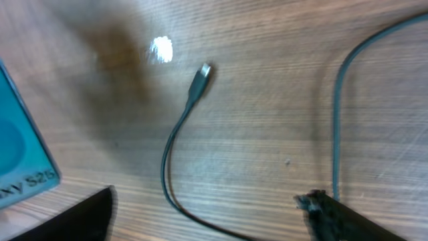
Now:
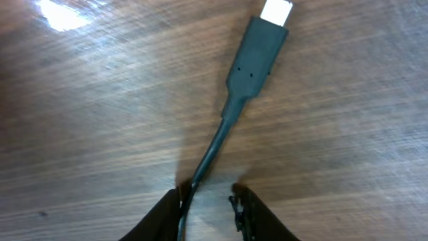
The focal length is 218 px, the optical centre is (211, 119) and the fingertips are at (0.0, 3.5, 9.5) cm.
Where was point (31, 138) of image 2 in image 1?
[120, 105]
